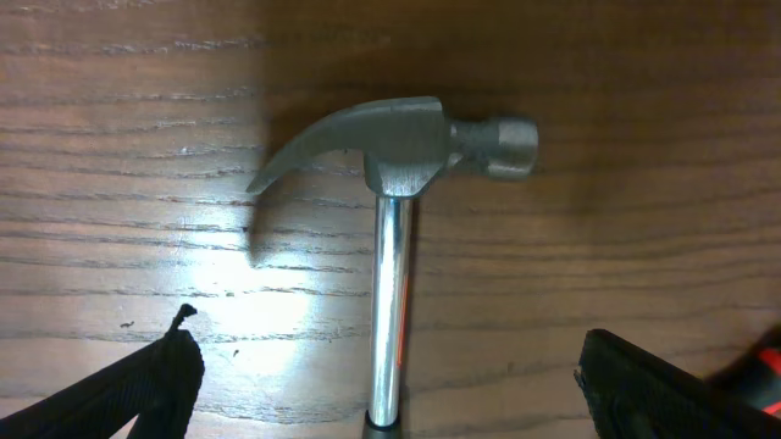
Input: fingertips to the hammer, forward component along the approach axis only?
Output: 17 mm
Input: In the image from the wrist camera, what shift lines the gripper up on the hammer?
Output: right by 7 mm and up by 49 mm
